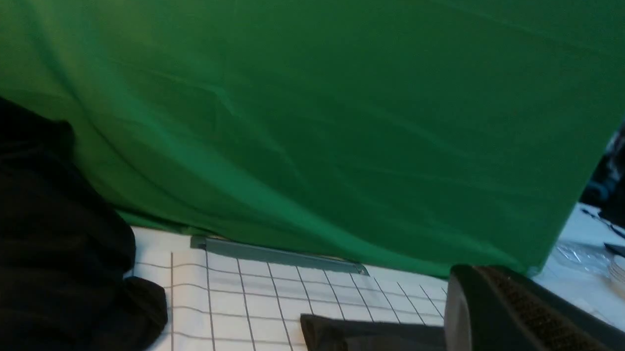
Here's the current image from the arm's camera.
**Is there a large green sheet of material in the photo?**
Yes, there is.

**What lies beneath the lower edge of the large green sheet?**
A white surface marked with a grid of dark lines lies beneath it.

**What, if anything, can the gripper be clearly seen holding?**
Nothing is clearly seen in its grip.

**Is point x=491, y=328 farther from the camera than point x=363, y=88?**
no

